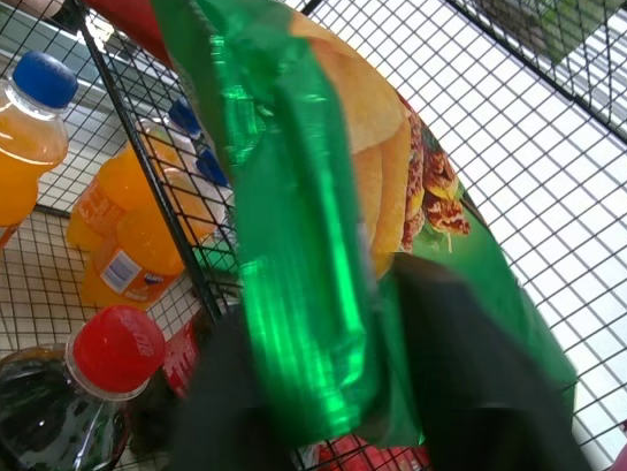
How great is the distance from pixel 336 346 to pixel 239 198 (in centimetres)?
2.7

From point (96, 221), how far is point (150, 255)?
0.07m

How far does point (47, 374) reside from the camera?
0.16 meters

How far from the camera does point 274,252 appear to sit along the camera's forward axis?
0.211 feet

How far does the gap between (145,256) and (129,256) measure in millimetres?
12

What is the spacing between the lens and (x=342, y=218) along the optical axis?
0.221ft

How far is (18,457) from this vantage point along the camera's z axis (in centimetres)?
15.2

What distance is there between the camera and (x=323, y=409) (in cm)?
6.3

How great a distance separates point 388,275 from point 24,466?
15.3cm

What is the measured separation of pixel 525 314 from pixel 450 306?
90mm

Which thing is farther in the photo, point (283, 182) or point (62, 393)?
point (62, 393)

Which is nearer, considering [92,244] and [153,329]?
[153,329]

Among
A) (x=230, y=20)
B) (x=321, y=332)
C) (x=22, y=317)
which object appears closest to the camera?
(x=321, y=332)

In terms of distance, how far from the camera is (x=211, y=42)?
0.09 meters

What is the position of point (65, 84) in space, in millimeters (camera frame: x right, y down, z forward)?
(-131, -80, 235)

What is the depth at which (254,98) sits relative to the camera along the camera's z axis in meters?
0.08

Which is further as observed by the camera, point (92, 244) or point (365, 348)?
point (92, 244)

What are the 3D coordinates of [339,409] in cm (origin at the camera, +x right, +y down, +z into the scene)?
(0.4, 2.5, 6.4)

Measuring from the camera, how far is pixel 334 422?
64mm

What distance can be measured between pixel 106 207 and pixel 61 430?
22.4 centimetres

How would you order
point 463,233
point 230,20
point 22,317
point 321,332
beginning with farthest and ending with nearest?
point 22,317, point 463,233, point 230,20, point 321,332

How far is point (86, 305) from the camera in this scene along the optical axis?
13.54 inches

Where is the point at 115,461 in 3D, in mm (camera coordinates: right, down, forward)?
(-78, 89, 173)
